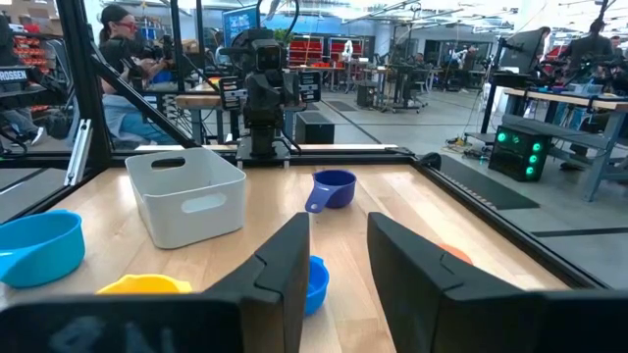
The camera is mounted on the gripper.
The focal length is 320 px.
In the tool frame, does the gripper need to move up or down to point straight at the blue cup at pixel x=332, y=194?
Shift down.
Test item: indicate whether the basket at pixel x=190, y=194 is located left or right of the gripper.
I'd say left.
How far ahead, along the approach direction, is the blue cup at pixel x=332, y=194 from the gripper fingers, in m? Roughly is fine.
0.37 m in the pointing direction.
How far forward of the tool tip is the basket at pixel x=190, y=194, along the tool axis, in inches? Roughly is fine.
Roughly 11 in.
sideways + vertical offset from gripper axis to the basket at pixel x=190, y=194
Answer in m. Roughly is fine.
You'd move 0.17 m to the left and 0.11 m down.
